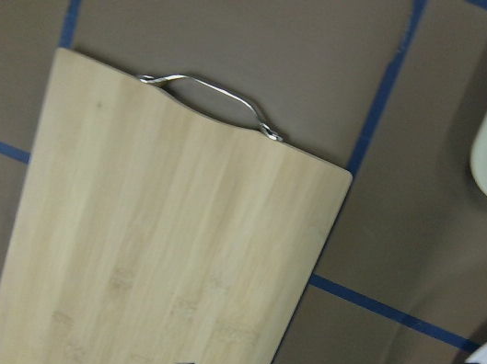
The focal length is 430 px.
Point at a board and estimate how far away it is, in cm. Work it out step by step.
Pixel: (171, 229)
Edges: (17, 219), (281, 336)
Size in the image = sqrt((281 - 17)^2 + (336 - 219)^2) = 289 px
Real size ≈ 25.8 cm
Distance = focal length * real size / size in the image = 430 * 25.8 / 289 = 38.4 cm
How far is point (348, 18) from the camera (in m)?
0.318
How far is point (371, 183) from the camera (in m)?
0.342
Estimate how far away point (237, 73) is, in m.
0.335
